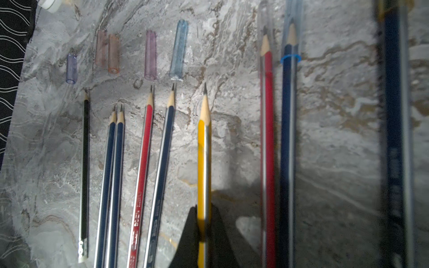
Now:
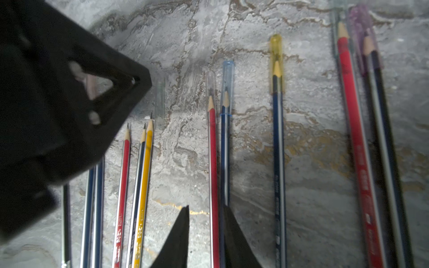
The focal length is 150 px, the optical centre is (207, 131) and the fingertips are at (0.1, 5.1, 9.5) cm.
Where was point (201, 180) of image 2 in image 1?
[247, 156]
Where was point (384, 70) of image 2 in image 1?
out of view
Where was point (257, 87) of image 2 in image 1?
[348, 13]
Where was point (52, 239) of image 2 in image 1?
[72, 213]
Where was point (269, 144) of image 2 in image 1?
[371, 101]
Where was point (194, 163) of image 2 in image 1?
[236, 133]
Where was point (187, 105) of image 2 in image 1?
[227, 56]
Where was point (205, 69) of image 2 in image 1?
[256, 4]
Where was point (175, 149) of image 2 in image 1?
[209, 115]
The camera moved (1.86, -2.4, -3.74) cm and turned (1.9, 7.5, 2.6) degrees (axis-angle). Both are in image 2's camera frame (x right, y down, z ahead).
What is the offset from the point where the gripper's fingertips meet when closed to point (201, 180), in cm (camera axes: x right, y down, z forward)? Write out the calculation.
Match in image 1: (247, 156)
Lens distortion: small
Without the rotation = (247, 156) rotated by (-1.9, -7.5, -2.6) degrees = (228, 159)
Disparity in x = 228 - 201 = 27 px
Pixels from centre = 228 - 207 = 21 px
Depth = (focal length * move right - pixels from centre * move ahead) / disparity = (150 * 1.86 - 21 * (-3.74)) / 27 = (279 - (-78.54)) / 27 = 357.54 / 27 = 13.2 cm
Right of the camera: about -0.5 cm
Down from the camera: about 4.1 cm
Offset = (right, down, depth) - fingertips = (-0.5, 4.1, 13.2) - (0.1, 5.1, 9.5) = (-0.6, -1.0, 3.7) cm
Would the fingertips close on that exact spot? no
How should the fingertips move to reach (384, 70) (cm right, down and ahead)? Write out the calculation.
Match in image 1: out of view, so can't triangulate
Depth: about 10.1 cm
Right of the camera: about 11.9 cm
Down from the camera: about -3.8 cm
Offset = (right, down, depth) - fingertips = (11.9, -3.8, 10.1) - (0.1, 5.1, 9.5) = (11.8, -8.9, 0.6) cm
Would the fingertips close on that exact spot? no
